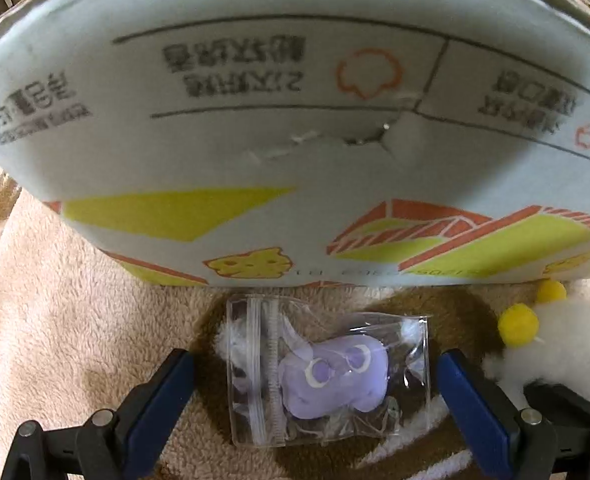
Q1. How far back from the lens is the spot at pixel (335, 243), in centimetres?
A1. around 7.6 cm

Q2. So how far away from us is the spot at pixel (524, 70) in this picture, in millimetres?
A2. around 25 mm

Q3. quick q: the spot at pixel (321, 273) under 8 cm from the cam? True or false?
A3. false

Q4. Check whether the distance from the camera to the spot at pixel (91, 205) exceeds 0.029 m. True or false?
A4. true

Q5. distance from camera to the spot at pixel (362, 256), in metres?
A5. around 0.084 m

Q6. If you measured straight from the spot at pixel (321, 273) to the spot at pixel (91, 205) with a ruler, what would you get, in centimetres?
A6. around 7.1 cm

